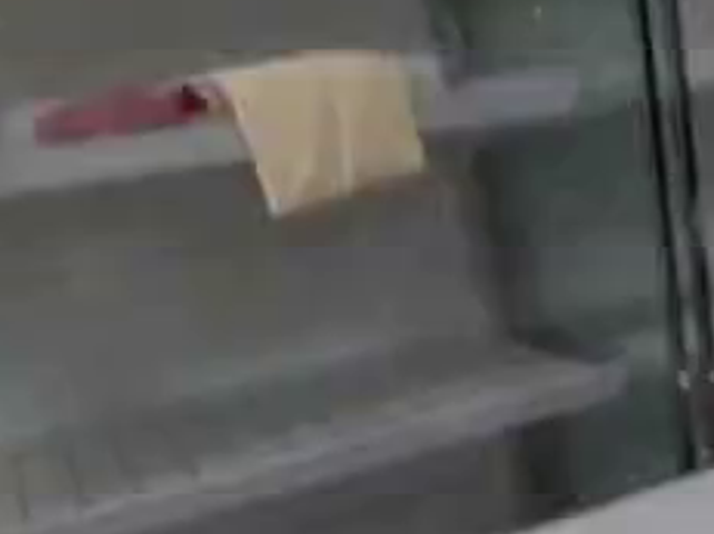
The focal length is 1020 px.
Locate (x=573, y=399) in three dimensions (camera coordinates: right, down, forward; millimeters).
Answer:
(270, 165, 1242)

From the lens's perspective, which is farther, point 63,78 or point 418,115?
point 63,78

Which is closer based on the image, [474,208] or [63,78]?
[63,78]

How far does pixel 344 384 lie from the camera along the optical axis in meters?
1.406

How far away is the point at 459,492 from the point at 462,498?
1.2 centimetres

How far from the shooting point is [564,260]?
55.79 inches

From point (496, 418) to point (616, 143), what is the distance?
368 millimetres

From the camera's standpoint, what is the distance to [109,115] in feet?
3.935

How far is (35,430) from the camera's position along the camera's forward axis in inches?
55.13

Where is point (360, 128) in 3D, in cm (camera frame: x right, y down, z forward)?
(0.7, -14.9, 114.8)

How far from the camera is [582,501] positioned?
1546 millimetres

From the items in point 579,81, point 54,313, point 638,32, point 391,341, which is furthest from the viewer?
point 391,341

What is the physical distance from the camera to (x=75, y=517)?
1055mm

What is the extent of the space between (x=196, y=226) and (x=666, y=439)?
0.699 m

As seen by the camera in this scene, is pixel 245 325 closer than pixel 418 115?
No

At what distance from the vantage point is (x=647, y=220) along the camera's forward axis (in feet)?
3.986

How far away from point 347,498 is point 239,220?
43.6 cm

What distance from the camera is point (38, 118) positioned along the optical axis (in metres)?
1.207

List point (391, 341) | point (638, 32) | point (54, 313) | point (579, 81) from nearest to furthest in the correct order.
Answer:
point (638, 32), point (579, 81), point (54, 313), point (391, 341)

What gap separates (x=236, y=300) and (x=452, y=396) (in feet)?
1.209

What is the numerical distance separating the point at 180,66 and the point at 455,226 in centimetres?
45.6

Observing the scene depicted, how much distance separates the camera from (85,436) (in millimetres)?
1346

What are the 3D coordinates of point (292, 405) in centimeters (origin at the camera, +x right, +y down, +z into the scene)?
(-8.2, 18.3, 134.0)
